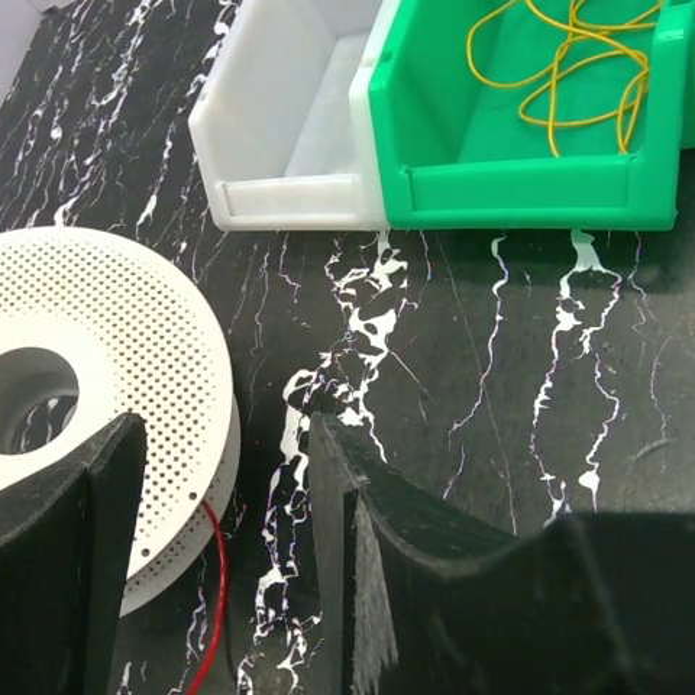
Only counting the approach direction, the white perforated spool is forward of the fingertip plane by 13.8 cm.
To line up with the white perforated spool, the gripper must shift left.
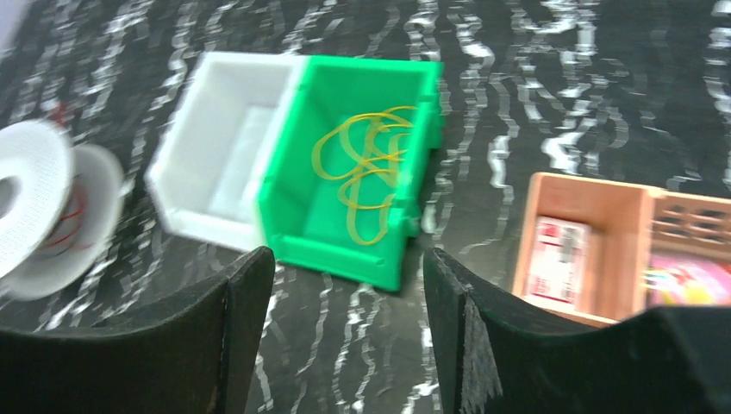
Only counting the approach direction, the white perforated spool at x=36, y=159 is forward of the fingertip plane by 23.0 cm.
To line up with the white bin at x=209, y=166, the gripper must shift left.
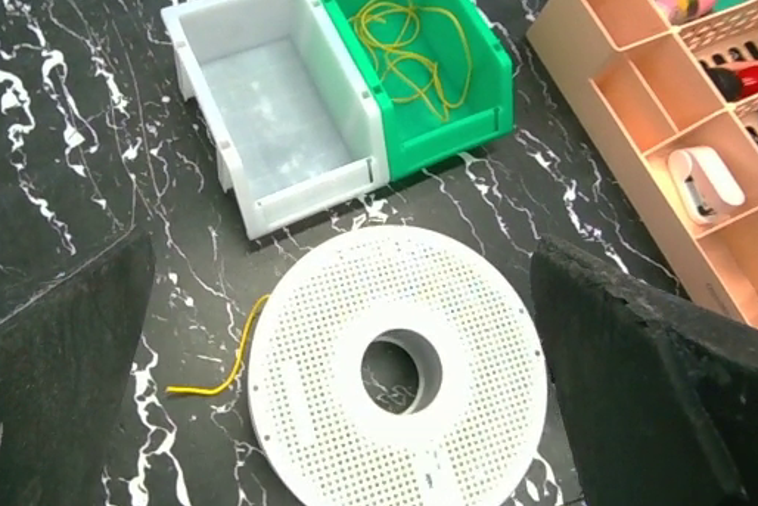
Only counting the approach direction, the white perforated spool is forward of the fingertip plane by 13.6 cm.
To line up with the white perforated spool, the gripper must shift right.
